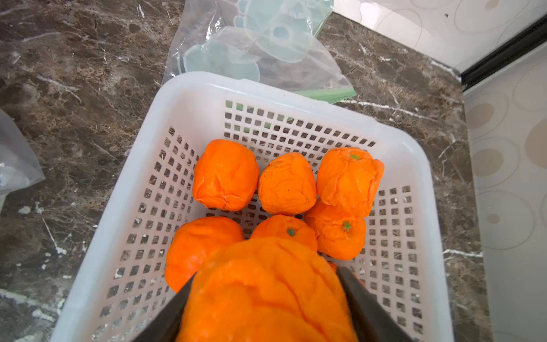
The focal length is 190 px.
[request] If the end effector travels 20 centimeters straight along where it's pointed, does it stop short of the basket located at (189, 88)?
[reply] No.
[request] I need to line up with the basket located at (189, 88). How far sideways (centimeters)? Number only. Count right as positive.
[reply] -7.6
[request] up/down in my cam frame to face the basket located at (189, 88)
[reply] up
